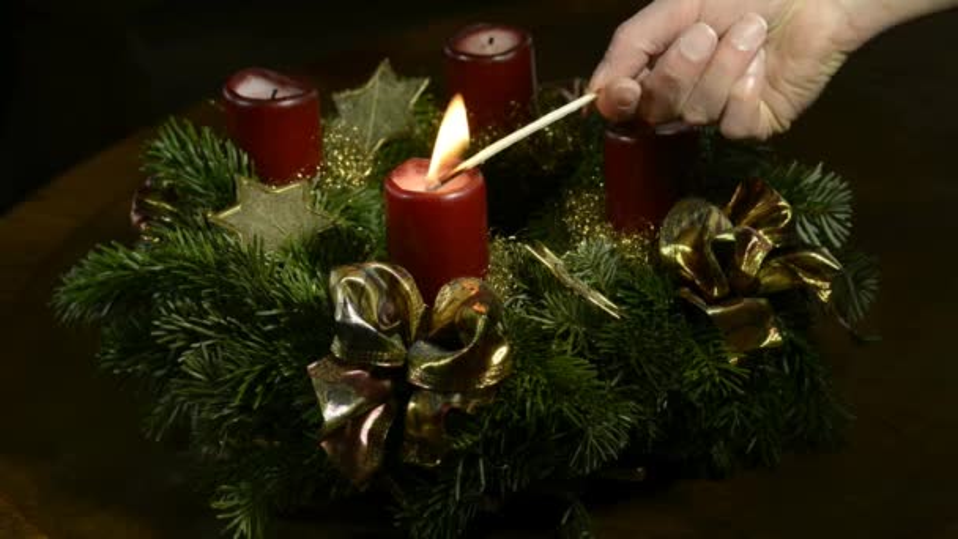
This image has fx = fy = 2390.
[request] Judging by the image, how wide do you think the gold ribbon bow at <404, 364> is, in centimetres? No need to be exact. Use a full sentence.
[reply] For the gold ribbon bow at <404, 364>, the width is 8cm.
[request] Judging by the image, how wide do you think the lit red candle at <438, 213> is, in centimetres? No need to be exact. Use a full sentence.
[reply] For the lit red candle at <438, 213>, the width is 4cm.
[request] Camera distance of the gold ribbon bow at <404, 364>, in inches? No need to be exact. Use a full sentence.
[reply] The gold ribbon bow at <404, 364> sits 41in from the camera.
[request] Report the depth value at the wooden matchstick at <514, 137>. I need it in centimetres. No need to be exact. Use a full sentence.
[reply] The camera sees the wooden matchstick at <514, 137> at a depth of 108cm.
